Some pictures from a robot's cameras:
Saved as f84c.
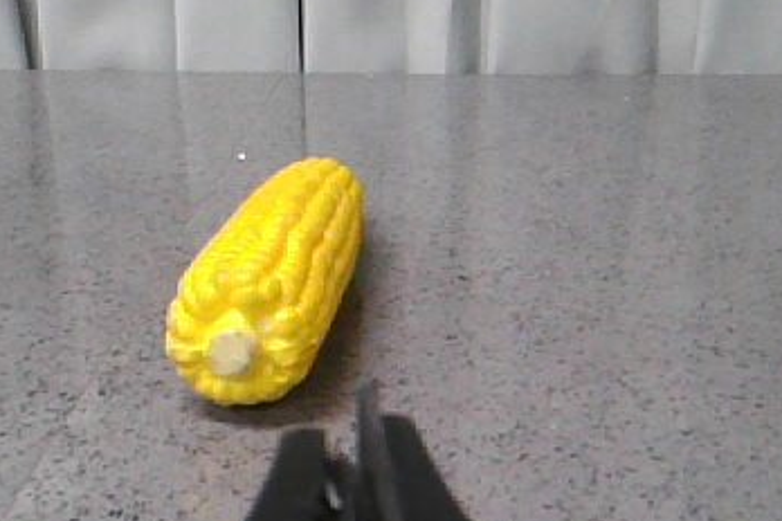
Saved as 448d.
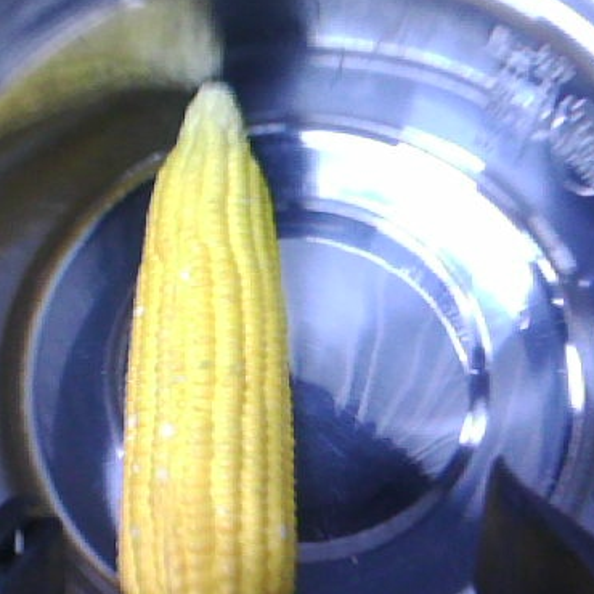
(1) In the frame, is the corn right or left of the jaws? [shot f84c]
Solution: left
